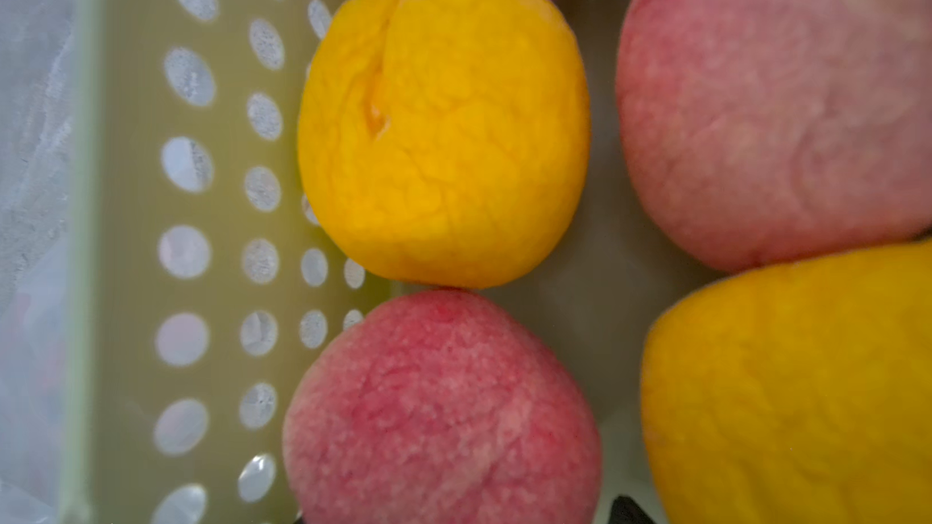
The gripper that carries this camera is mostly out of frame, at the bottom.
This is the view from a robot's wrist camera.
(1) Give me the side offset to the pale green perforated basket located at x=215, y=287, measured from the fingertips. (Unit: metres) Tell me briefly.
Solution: Around 0.054 metres to the left.
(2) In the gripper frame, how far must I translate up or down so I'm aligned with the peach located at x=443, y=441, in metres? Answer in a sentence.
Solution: Move 0.037 metres up.
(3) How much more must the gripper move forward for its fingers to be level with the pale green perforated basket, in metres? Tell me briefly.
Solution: About 0.008 metres along the axis.
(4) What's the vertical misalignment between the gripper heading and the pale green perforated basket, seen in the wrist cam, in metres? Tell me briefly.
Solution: Should be 0.055 metres up.
